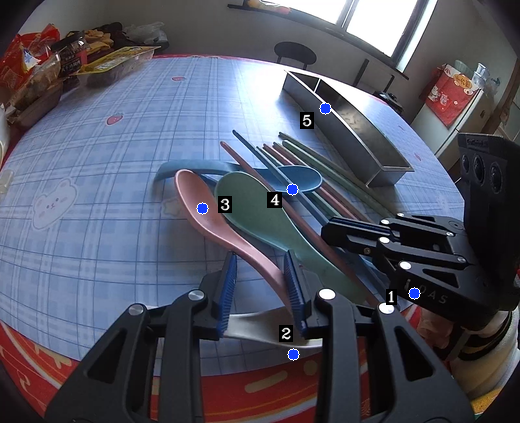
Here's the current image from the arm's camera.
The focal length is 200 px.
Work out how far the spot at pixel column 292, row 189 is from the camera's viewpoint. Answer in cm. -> 16.1
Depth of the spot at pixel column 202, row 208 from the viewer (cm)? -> 13.5
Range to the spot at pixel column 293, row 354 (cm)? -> 10.8
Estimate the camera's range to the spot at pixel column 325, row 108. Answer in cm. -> 25.6
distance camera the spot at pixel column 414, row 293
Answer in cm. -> 7.9
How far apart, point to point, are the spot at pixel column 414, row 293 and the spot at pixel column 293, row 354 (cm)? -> 8.6
